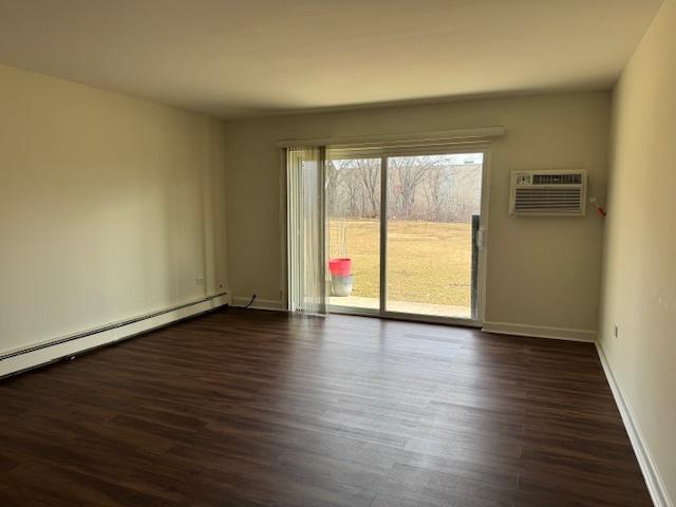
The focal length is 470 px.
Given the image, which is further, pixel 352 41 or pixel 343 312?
pixel 343 312

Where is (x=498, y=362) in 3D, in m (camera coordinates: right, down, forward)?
(1.38, 0.95, 4.06)

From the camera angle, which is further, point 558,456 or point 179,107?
point 179,107

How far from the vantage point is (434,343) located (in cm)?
459

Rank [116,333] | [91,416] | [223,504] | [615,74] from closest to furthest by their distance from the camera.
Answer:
[223,504] → [91,416] → [615,74] → [116,333]

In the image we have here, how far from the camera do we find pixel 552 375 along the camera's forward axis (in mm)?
3752

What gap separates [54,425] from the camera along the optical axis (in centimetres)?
291

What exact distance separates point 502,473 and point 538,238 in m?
3.00

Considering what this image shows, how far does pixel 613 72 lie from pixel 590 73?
17cm

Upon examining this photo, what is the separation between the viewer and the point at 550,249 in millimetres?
4773

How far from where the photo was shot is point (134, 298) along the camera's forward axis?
4.93 meters

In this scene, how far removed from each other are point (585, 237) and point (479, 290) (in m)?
1.18

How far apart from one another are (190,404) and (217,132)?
12.7 ft

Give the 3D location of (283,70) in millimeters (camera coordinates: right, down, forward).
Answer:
(-439, -1478, 3787)

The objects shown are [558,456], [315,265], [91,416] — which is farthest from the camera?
[315,265]

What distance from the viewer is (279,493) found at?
2221 millimetres

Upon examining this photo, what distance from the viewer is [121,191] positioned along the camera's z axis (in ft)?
15.5

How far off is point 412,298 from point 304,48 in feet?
10.5

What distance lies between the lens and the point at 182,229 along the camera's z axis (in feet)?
18.2

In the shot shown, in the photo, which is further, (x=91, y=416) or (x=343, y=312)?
(x=343, y=312)

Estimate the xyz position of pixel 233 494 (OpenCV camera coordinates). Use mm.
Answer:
(-491, 1139, 2215)

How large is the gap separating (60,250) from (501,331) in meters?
4.36

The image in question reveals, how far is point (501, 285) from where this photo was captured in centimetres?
500
